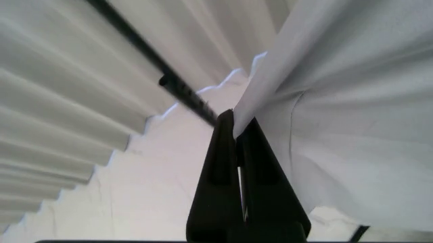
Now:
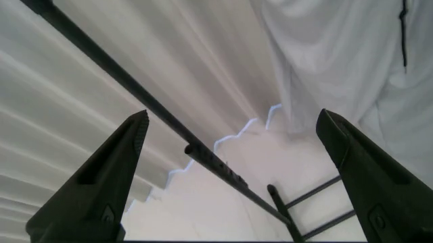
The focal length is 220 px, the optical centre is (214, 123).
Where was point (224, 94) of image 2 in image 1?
[205, 38]
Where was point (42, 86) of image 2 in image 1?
out of view
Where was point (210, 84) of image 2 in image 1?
[191, 25]
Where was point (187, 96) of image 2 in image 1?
[164, 37]
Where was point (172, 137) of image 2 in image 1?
[149, 84]
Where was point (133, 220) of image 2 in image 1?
[111, 170]
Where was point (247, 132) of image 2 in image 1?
[228, 82]
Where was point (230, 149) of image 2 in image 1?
[210, 99]
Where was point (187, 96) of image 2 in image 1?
[165, 37]
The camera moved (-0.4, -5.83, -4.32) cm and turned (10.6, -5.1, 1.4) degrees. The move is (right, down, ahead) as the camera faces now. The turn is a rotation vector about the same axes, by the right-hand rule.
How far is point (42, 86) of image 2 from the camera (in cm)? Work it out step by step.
In image 1: out of view, so can't triangulate
Depth by eye ≈ 84.7 cm
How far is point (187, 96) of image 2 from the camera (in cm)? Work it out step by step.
In image 1: (164, 37)
Lens distortion: small
Without the rotation = (164, 37) rotated by (-10.6, 5.1, -1.4) degrees = (185, 83)
Parallax in y = 83 − 96 = -13 px
Pixels from centre = 83 − 123 = -40 px
Depth = (focal length × move down − pixels from centre × move ahead) / parallax = (220 × (-5.83) − (-40) × (-4.32)) / (-13) = (-1282.6 − 172.8) / (-13) = -1455.4 / (-13) = 112.0 cm
